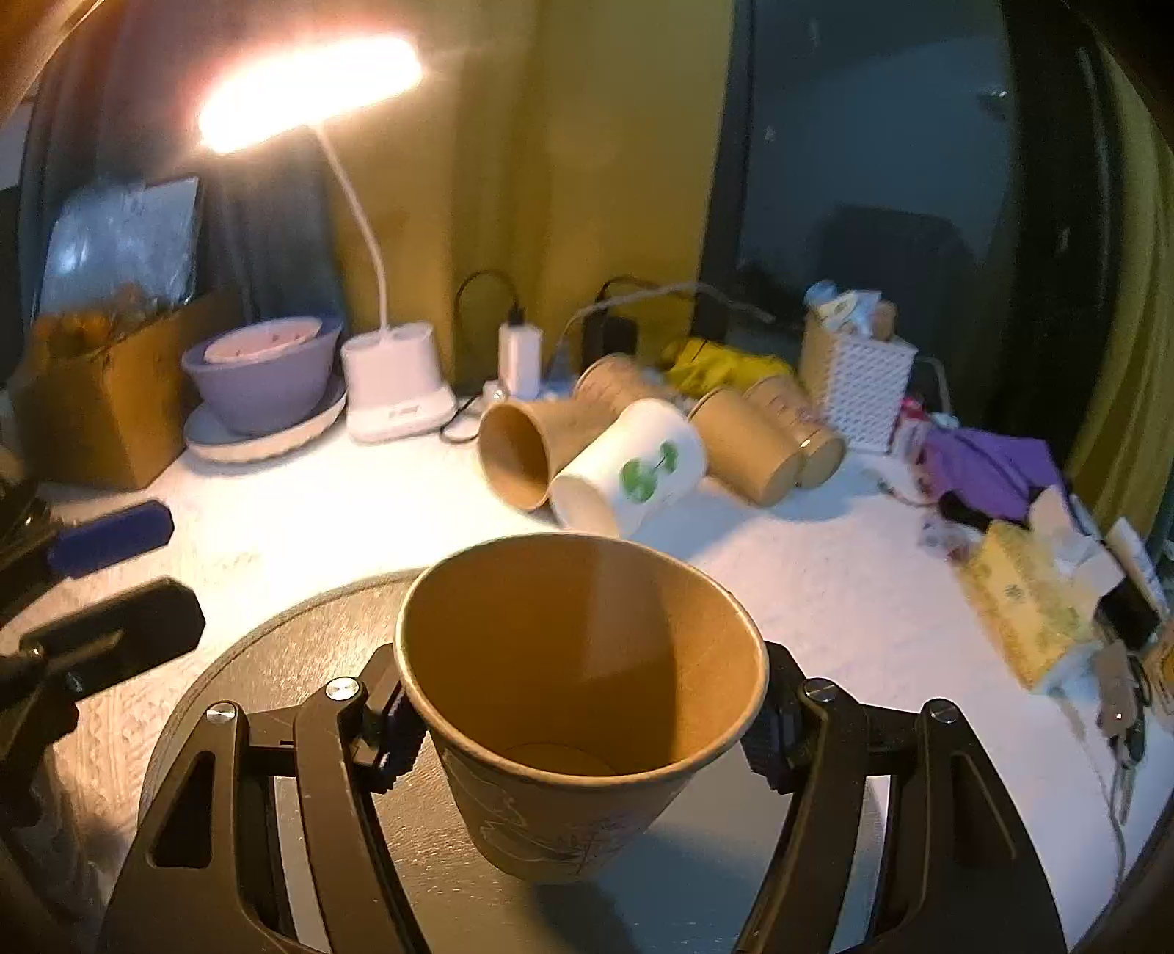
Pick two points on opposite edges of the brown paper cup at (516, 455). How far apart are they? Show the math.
Physical size: about 8.0 cm
Edge pixels: (490, 486), (564, 400)
Size in pixels = sqrt((564 - 490)^2 + (486 - 400)^2) = 113 px
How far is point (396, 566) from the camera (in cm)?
24.3
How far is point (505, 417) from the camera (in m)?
0.301
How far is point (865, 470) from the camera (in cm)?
36.6
